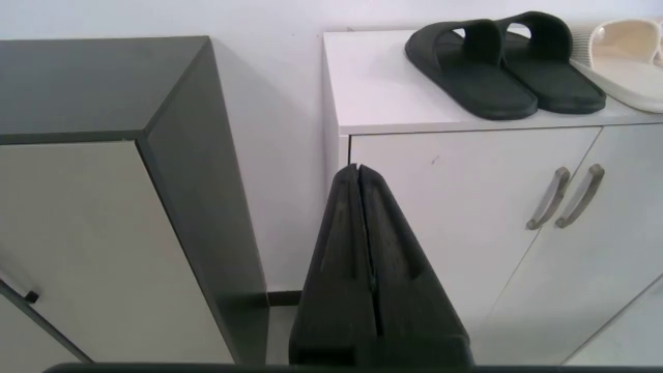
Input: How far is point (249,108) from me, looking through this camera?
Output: Estimated at 23.5 inches.
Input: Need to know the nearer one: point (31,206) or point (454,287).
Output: Point (31,206) is the nearer one.
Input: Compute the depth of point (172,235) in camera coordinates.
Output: Estimated at 15.8 inches.
